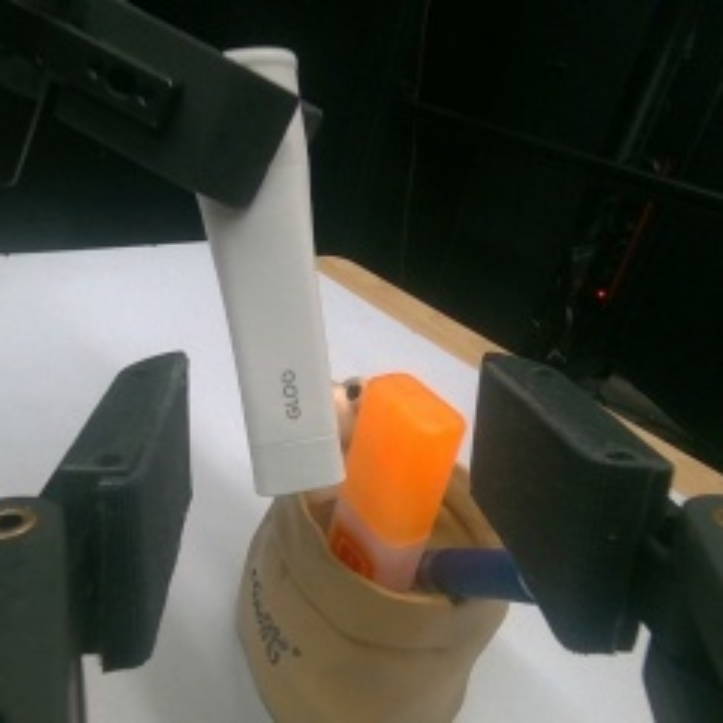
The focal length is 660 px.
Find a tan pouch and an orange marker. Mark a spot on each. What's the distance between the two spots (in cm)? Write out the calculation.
Tan pouch: pixel (359, 652), depth ≈ 17.3 cm
Orange marker: pixel (408, 429), depth ≈ 15.0 cm
Gap across the image ≈ 6.2 cm
Depth gap = 17.3 - 15.0 = 2.3 cm
Straight-line distance = √(gap across the image² + depth gap²) = √(6.2² + 2.3²) = 6.6 cm
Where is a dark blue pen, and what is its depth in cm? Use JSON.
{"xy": [462, 570], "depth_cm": 15.3}
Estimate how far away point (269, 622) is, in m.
0.20
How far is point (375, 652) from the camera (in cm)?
17.1
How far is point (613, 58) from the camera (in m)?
1.37
